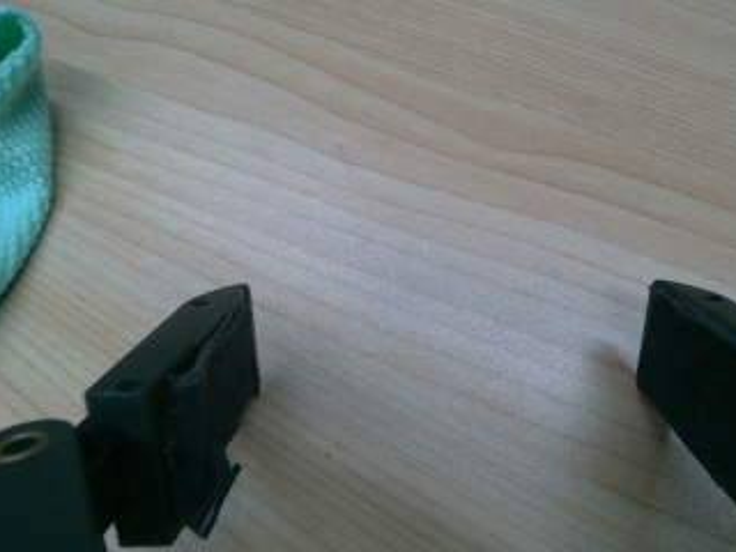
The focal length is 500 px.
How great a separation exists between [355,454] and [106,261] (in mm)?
74

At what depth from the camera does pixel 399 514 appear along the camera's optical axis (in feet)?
0.296

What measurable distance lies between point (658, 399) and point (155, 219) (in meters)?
0.118

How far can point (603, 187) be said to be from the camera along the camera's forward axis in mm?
123

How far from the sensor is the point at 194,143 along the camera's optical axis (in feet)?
0.454

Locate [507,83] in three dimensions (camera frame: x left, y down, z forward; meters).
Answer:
(-0.041, -0.056, 0.143)

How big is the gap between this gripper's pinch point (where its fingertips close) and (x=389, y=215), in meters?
0.029

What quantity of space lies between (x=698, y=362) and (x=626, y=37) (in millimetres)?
123

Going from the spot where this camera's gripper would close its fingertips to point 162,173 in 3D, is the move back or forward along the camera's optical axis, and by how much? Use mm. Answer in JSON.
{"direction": "forward", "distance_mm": 23}

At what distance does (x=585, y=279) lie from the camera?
11.1 centimetres

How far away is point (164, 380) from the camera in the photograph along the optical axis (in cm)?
6.3

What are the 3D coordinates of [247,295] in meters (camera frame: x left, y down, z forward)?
(0.021, 0.003, 0.088)

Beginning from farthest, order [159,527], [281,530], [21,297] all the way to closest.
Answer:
1. [21,297]
2. [281,530]
3. [159,527]

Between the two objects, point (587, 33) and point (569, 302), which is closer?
point (569, 302)

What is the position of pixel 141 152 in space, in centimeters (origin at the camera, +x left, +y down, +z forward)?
(6.0, -3.3, 13.8)

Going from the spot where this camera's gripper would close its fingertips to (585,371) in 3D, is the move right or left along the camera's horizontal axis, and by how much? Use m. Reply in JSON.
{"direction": "right", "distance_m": 0.028}

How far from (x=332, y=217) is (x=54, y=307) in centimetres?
6.5

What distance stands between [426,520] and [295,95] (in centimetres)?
11.6

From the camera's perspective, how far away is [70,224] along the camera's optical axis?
12.8 cm

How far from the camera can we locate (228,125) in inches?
5.55

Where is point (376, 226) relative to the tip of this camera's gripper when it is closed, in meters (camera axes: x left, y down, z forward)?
(0.015, -0.021, 0.010)

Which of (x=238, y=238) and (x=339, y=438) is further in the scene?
(x=238, y=238)

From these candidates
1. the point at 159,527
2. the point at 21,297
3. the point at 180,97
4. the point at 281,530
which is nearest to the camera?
the point at 159,527

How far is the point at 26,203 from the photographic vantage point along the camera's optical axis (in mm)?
126

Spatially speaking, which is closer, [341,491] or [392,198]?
[341,491]

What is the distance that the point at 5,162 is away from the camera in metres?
0.127

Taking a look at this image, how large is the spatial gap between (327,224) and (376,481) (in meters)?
0.060
